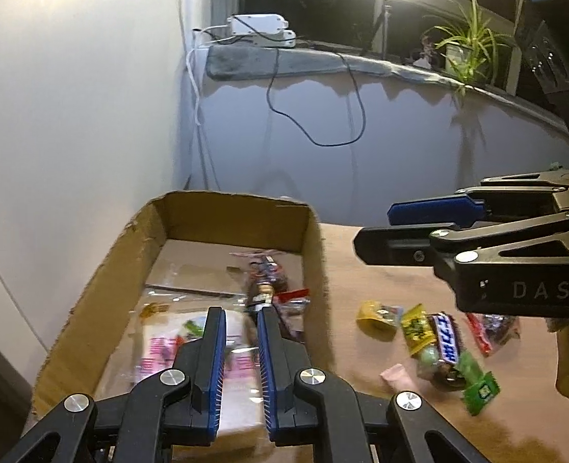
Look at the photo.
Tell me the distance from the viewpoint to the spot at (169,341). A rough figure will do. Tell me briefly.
From the viewpoint of this photo, the spot at (169,341) is 20 centimetres away.
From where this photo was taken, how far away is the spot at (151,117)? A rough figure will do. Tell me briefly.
Seen from the camera, the spot at (151,117) lies at a depth of 45 centimetres.
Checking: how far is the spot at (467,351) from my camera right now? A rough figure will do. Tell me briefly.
The range from the camera to the spot at (467,351) is 24 centimetres.
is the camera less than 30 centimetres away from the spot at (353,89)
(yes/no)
no
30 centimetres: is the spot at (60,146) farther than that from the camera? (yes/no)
no
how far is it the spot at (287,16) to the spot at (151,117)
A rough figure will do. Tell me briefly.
Between the spot at (287,16) and the spot at (151,117), the distance is 112 centimetres.
